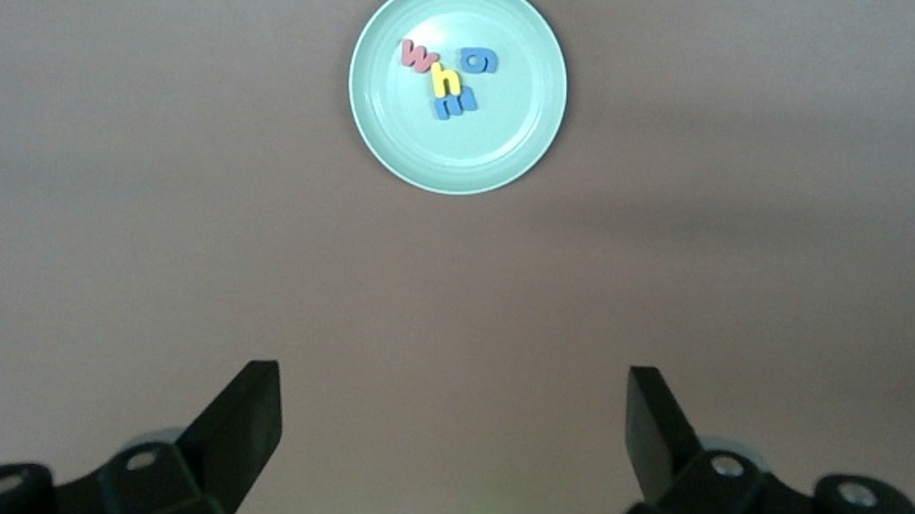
The distance from the gripper fingertips to the green plate located at (457, 158) is what? Use inches.
=> 16.4
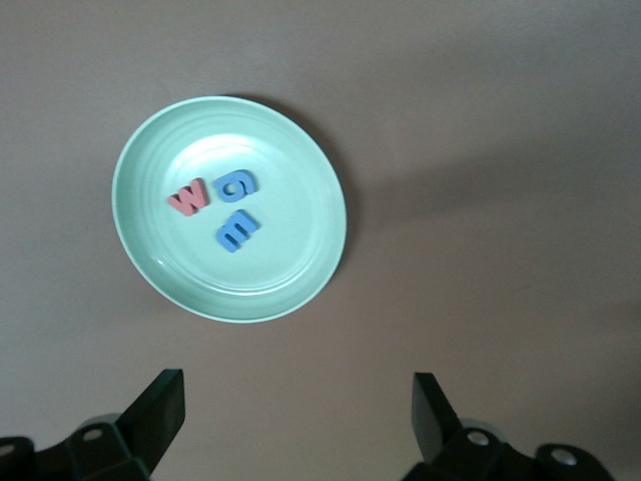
The distance from the gripper fingertips to the green plate located at (326, 215) is what? Use inches.
=> 7.4
